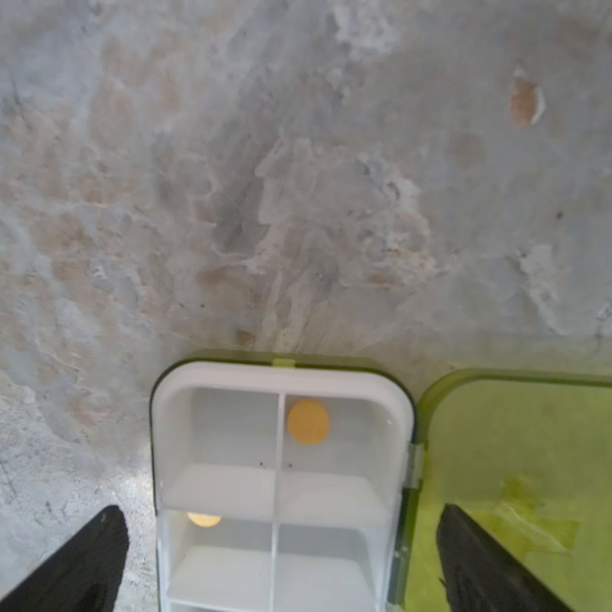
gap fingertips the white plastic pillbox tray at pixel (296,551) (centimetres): 3
